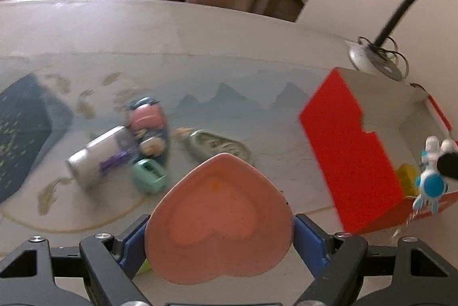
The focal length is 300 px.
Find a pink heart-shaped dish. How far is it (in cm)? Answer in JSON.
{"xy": [221, 222], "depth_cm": 12.8}
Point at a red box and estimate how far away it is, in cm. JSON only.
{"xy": [347, 154], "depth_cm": 35.7}
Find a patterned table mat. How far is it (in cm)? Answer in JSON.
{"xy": [25, 121], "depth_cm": 29.8}
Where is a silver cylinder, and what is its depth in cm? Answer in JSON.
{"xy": [98, 157], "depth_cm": 27.4}
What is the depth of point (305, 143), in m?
0.426
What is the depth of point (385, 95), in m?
0.456
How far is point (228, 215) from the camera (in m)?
0.128
